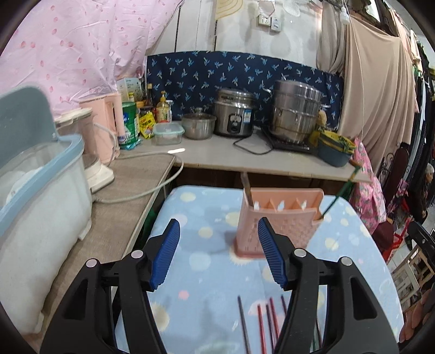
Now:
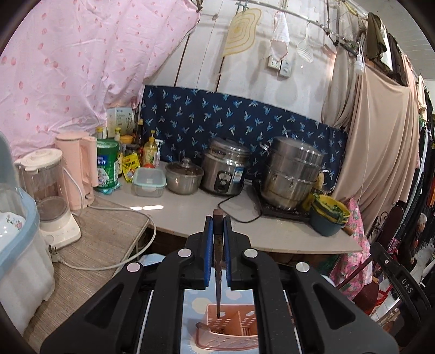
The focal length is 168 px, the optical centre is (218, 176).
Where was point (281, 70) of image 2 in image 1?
[272, 26]
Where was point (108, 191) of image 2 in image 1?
[131, 146]
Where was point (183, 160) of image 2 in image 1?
[196, 110]
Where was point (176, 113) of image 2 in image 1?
[181, 75]
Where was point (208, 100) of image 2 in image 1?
[209, 59]
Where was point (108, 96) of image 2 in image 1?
[116, 69]
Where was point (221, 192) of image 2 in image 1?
[234, 133]
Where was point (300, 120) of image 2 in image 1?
[296, 67]
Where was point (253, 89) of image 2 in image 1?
[248, 45]
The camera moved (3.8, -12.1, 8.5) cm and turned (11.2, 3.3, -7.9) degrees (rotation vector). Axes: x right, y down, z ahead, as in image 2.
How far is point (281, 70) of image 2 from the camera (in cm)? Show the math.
Match in image 1: (272, 26)
Lens distortion: too large to triangulate
Depth by eye ≈ 91.3 cm
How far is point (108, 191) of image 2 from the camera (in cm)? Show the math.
Match in image 1: (131, 146)
Lens distortion: too large to triangulate
Depth by eye ≈ 58.7 cm
